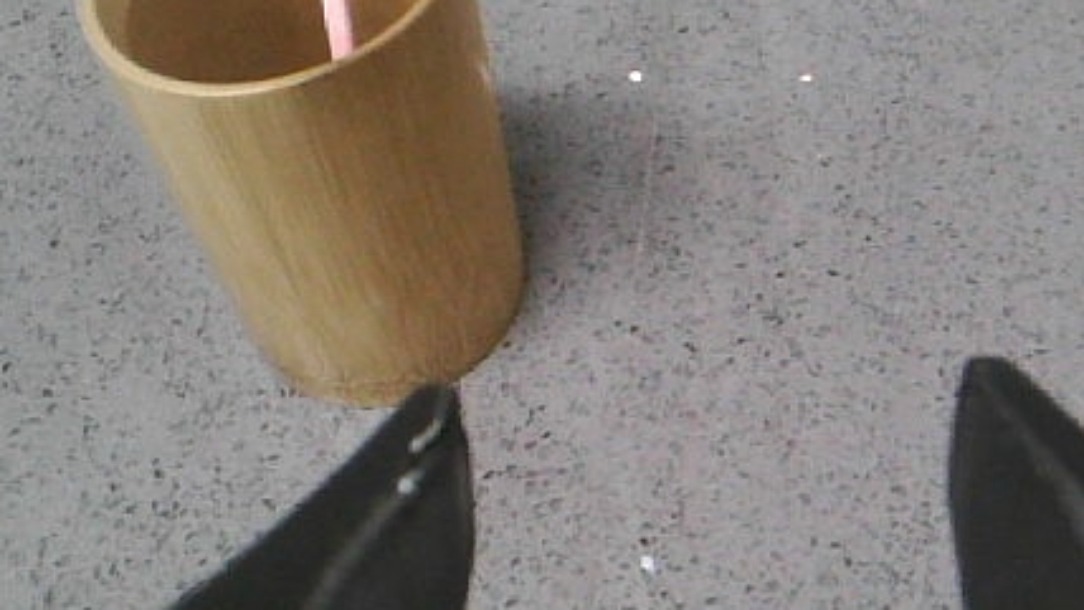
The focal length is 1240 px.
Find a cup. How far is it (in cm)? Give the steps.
Location: (340, 186)
Edge pixels: (180, 203), (482, 36)
Size in the image = sqrt((482 - 180)^2 + (203 - 36)^2) = 345 px
Actual size ≈ 7.5 cm
Distance = focal length * actual size / size in the image = 1240 * 7.5 / 345 = 27.0 cm
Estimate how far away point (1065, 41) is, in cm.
43.3
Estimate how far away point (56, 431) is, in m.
0.335
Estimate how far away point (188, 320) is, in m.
0.358
